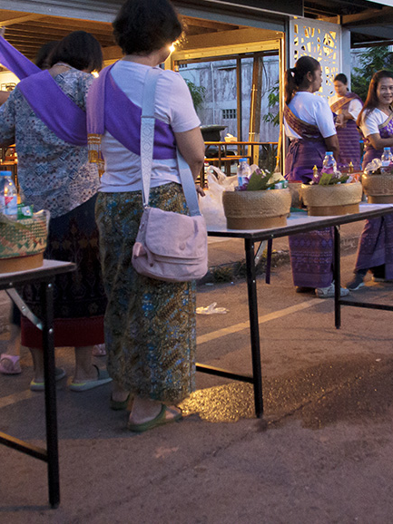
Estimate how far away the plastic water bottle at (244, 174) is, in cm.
400.4
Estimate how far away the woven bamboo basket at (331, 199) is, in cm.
444.5
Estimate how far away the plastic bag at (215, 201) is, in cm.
402.7
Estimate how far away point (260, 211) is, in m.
3.828
